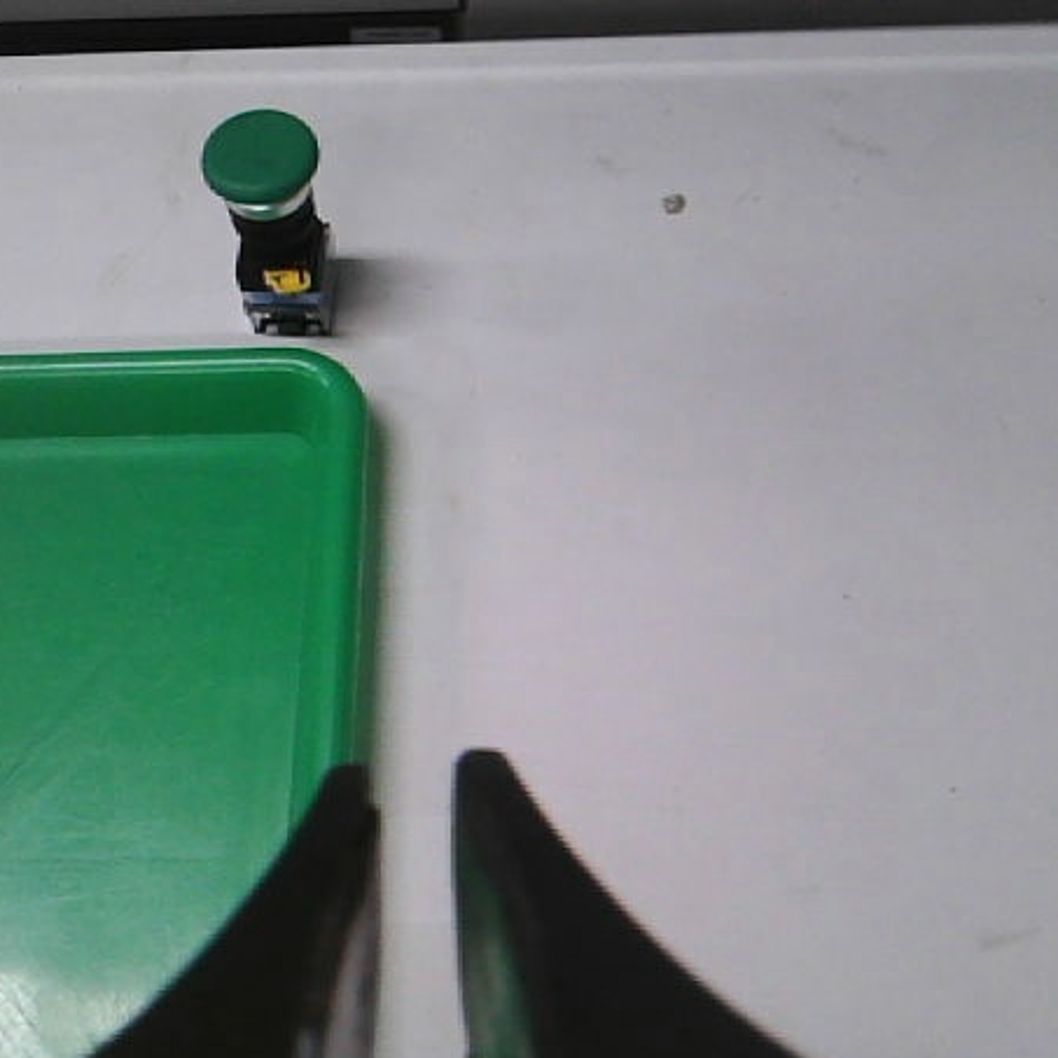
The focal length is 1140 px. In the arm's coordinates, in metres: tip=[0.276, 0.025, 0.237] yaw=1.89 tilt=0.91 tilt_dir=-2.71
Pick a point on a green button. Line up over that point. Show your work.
Green button: at (260, 157)
Going straight down, the gripper lands at: (429, 846)
Offset right in the image ≈ -0.065 m
Offset up in the image ≈ 0.263 m
Image right, in the arm's axes = (cos(yaw), sin(yaw)) = (cos(1.89), sin(1.89)) = (-0.314, 0.949)
Image up, in the arm's axes = (-sin(yaw), cos(yaw)) = (-0.949, -0.314)
Move = offset right × image right + offset up × image up = -0.065 × (-0.314, 0.949) + 0.263 × (-0.949, -0.314) = (-0.229, -0.144) m
Target = tip + move = (0.276, 0.025) + (-0.229, -0.144) = (0.047, -0.119) m
Distance to move = √((-0.229)² + (-0.144)²) = 0.271 m
Lined up already (within 0.02 m)? 0.271 ≥ 0.02, so no
